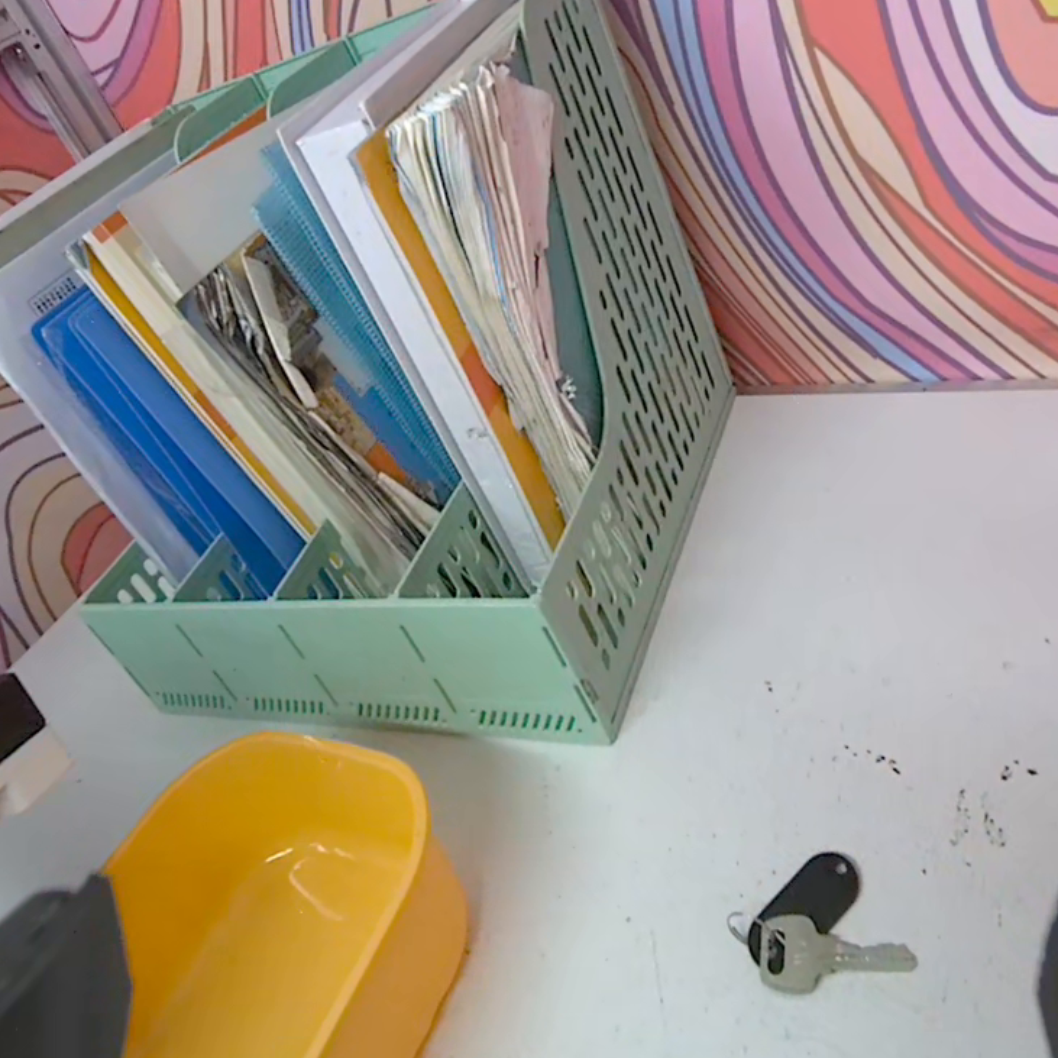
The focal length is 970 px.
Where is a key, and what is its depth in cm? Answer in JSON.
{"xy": [805, 951], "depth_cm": 35.0}
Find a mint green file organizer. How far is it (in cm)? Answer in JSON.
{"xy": [466, 649], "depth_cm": 45.8}
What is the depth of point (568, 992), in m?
0.375
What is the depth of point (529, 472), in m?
0.469
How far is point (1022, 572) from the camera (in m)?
0.447
